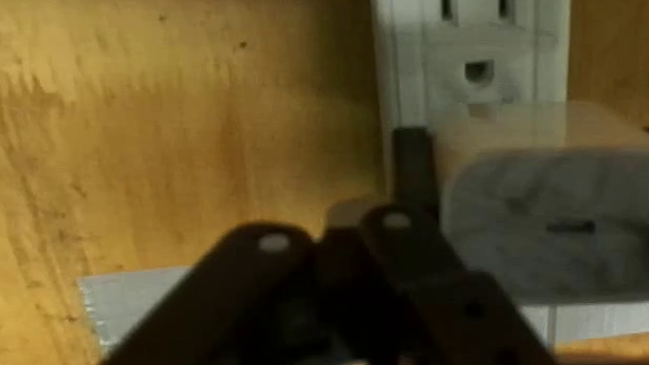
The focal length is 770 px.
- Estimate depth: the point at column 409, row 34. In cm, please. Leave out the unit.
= 16.9
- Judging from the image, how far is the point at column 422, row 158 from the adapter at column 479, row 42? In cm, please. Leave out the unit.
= 3.8
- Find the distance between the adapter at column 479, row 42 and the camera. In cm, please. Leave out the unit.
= 16.9
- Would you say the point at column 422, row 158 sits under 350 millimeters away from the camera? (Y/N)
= Y
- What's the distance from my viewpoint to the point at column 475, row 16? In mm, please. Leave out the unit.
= 166
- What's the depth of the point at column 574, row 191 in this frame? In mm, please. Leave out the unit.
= 127
